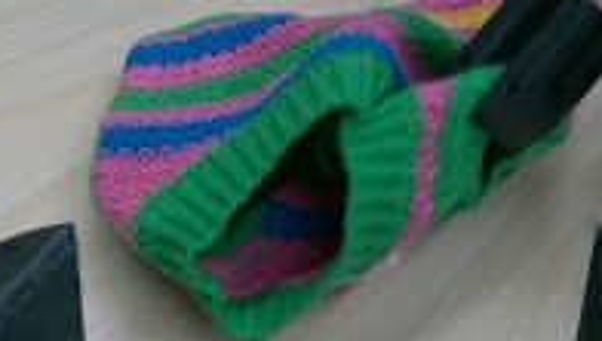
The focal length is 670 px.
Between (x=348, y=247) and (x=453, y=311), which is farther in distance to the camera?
(x=453, y=311)

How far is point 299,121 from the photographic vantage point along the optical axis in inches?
6.70

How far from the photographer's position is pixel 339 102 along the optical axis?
0.555 feet

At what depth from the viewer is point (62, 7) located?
0.294 meters

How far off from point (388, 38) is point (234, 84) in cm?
5.9

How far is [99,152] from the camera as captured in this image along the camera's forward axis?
0.657 feet

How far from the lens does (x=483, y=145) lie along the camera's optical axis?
7.55 inches

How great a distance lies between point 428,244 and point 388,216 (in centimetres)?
6.0

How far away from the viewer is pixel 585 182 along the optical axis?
267 mm

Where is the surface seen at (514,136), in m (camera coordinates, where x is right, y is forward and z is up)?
(0.057, 0.184, 0.009)

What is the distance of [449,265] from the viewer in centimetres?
22.2

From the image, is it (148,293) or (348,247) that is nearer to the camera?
(348,247)

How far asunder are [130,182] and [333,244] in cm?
6.1

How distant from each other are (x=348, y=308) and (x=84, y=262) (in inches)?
3.19

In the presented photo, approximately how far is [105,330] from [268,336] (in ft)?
0.151

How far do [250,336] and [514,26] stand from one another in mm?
110

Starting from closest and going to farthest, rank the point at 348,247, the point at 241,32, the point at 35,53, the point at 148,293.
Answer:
the point at 348,247, the point at 148,293, the point at 241,32, the point at 35,53

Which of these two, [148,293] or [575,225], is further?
[575,225]

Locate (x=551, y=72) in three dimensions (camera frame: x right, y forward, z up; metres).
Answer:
(0.064, 0.175, 0.025)

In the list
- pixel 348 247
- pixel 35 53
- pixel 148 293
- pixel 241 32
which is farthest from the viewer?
pixel 35 53

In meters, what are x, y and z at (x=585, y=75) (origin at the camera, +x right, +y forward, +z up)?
(0.074, 0.179, 0.025)

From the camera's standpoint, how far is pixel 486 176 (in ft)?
0.663

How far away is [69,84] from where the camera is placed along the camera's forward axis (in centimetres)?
25.6
